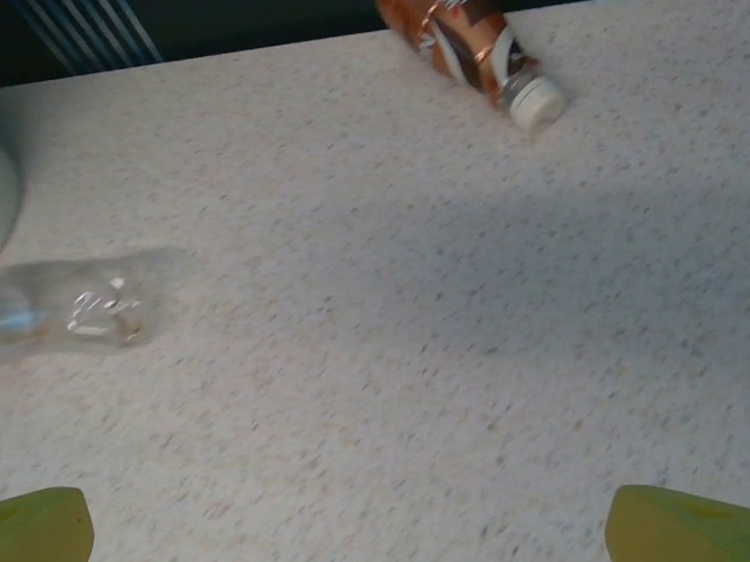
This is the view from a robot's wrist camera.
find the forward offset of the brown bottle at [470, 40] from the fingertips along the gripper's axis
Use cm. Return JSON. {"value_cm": 31.9}
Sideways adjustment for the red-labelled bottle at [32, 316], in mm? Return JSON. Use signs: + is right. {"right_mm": -204}
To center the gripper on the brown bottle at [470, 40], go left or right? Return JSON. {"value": "right"}
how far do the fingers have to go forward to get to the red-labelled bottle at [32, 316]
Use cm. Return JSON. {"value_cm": 23.8}
